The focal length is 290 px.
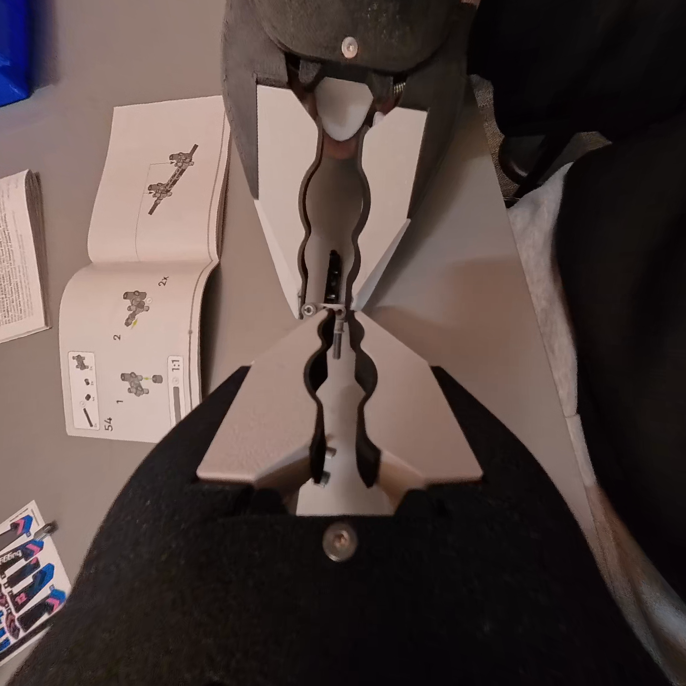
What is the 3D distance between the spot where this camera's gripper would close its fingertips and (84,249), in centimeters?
22.3

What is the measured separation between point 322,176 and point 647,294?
0.217 metres

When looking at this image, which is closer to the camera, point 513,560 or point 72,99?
point 513,560

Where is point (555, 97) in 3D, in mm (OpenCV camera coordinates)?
(138, -160, 187)

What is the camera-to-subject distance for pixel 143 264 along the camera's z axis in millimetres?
213

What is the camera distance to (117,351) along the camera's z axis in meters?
0.195

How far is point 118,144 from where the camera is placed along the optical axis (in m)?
0.232

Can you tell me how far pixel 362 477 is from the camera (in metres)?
0.079

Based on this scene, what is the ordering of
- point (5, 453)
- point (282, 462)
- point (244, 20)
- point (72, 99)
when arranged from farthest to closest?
1. point (72, 99)
2. point (5, 453)
3. point (244, 20)
4. point (282, 462)

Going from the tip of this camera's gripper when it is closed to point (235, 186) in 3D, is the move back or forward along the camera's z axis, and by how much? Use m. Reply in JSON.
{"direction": "forward", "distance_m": 0.062}

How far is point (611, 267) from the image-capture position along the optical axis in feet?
0.609

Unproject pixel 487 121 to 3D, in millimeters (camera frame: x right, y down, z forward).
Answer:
(466, -715, 929)

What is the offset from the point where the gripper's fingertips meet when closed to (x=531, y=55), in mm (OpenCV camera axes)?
(112, -156, 18)

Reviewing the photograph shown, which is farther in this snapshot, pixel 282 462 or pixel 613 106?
pixel 613 106

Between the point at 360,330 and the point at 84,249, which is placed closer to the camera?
the point at 360,330

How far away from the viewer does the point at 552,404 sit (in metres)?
0.168

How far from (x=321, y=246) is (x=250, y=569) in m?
0.185

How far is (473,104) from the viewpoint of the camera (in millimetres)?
198

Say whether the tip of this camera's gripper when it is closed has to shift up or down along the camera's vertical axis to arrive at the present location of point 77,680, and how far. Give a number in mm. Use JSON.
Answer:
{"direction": "down", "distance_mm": 57}

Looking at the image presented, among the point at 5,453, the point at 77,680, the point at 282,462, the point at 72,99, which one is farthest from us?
the point at 72,99

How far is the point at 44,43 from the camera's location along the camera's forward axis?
0.845 ft

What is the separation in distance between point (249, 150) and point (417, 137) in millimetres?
71

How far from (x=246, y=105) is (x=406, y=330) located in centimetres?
13.7

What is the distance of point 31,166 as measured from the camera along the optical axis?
0.242 meters

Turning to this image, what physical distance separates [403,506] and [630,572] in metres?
0.258

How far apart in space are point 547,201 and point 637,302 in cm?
12.6

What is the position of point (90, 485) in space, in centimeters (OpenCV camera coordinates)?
(-17.5, 9.8, 20.0)
